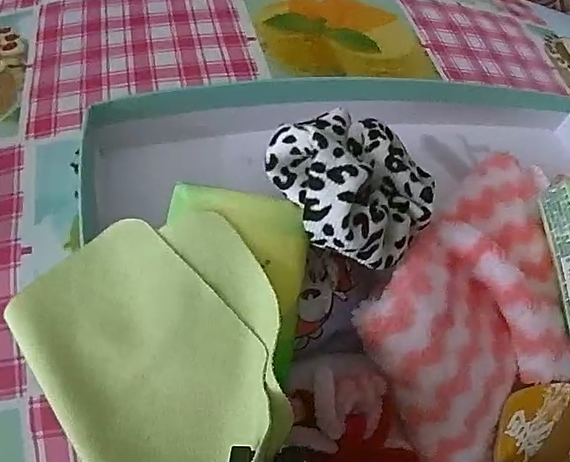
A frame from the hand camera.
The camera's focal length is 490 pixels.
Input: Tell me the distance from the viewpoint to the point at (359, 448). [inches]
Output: 5.8 in
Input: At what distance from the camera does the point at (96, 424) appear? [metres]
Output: 0.123 m
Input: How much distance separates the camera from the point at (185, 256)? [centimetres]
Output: 14.9 cm
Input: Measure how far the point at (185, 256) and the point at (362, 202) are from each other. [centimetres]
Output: 5.6 cm
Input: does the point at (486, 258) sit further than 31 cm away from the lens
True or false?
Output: False
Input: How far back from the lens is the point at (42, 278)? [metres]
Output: 0.138 m
